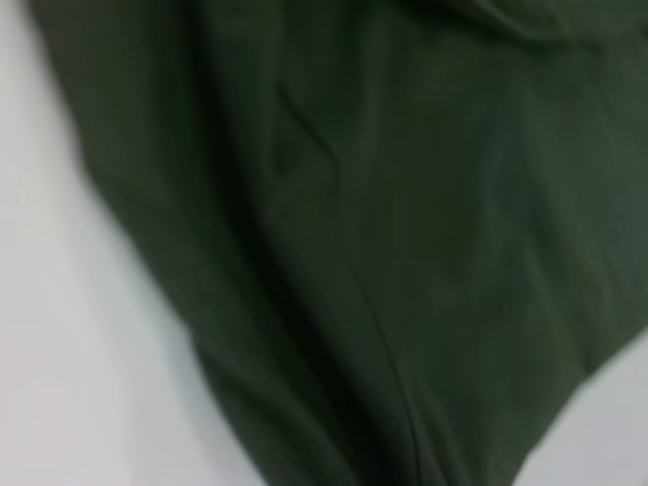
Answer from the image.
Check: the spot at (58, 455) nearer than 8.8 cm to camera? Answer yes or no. no
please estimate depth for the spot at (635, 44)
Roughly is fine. It's roughly 32 cm from the lens.
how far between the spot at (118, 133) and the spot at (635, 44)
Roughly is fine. Looks like 27 cm.
